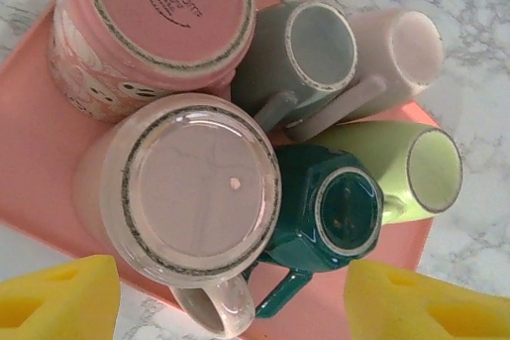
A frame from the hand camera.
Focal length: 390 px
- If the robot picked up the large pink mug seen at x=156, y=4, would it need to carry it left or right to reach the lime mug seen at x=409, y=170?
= right
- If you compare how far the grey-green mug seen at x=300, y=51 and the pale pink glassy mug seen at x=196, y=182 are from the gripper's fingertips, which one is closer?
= pale pink glassy mug
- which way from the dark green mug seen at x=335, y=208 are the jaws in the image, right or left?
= left
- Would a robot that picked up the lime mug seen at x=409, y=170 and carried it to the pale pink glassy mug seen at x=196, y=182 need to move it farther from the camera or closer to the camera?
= closer
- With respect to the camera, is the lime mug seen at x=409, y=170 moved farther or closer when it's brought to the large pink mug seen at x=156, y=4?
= closer
